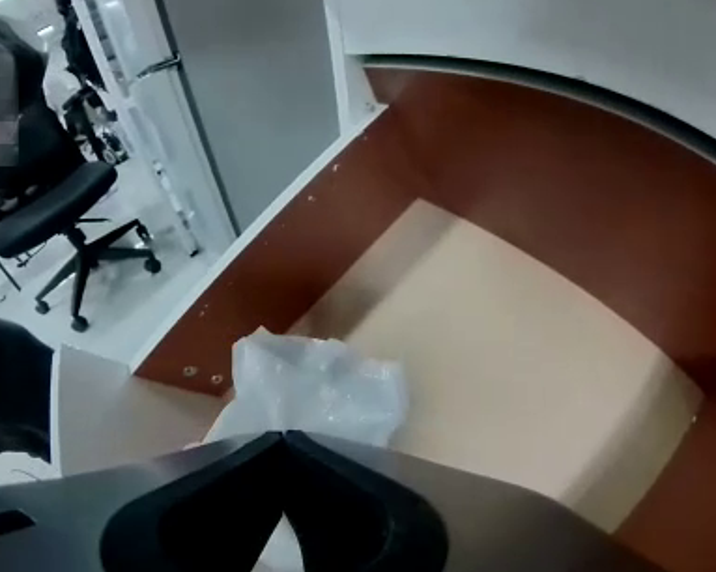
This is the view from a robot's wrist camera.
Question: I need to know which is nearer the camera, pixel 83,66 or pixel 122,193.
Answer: Pixel 83,66.

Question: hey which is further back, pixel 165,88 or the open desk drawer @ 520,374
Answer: Pixel 165,88.

